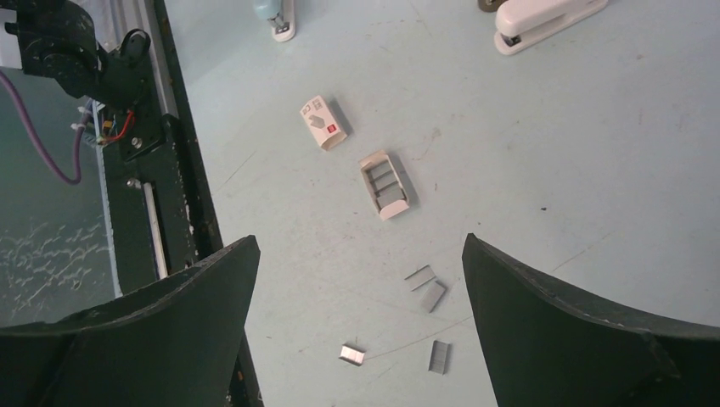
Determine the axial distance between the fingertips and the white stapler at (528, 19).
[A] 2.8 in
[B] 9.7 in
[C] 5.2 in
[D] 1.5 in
[B] 9.7 in
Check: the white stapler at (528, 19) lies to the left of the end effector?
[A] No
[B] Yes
[A] No
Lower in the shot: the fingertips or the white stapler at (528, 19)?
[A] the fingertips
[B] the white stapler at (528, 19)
[A] the fingertips
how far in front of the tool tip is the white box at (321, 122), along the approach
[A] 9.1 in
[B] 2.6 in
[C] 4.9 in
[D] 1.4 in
[A] 9.1 in
